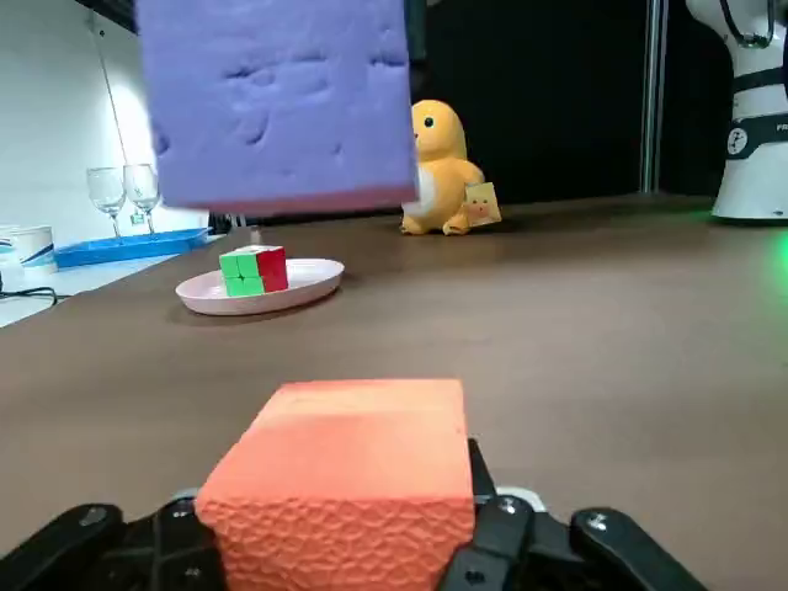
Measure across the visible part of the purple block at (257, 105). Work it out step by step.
Actual size ≈ 4.8 cm
Edges: (148, 111), (408, 97)
Size in pixels = √((408 − 148)² + (111 − 97)²) = 260 px
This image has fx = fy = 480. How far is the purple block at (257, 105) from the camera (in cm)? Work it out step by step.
Depth = focal length × actual size / size in pixels = 480 × 4.8 / 260 = 8.9 cm
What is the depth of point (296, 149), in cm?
8.6
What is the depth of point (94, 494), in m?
0.206
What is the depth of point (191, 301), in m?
0.474
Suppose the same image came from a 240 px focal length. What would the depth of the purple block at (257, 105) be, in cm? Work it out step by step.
Depth = focal length × actual size / size in pixels = 240 × 4.8 / 260 = 4.4 cm
